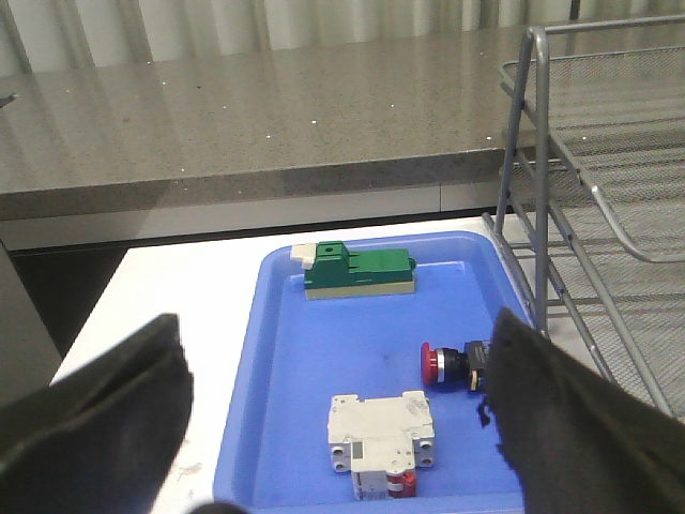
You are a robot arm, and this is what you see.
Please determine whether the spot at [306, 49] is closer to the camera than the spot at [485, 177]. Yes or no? No
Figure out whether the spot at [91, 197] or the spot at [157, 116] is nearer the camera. The spot at [91, 197]
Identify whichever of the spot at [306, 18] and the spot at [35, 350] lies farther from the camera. The spot at [306, 18]
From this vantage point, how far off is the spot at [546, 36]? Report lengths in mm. About 404 mm
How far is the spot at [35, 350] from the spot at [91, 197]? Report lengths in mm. About 250 mm
